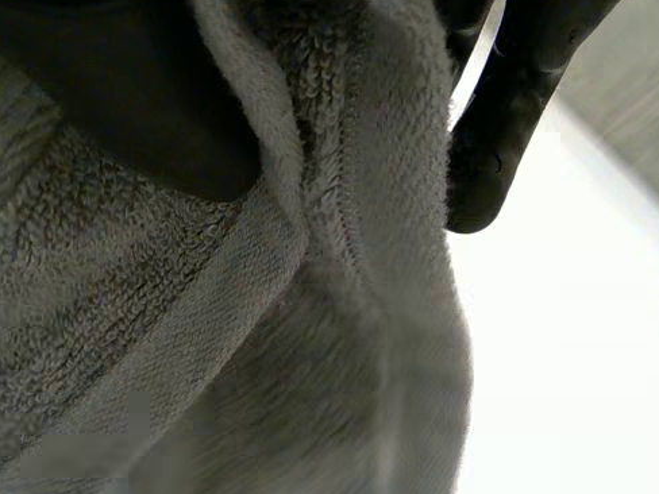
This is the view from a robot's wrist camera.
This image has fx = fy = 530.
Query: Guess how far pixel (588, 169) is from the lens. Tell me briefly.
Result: The camera is separated from pixel (588, 169) by 57.4 centimetres.
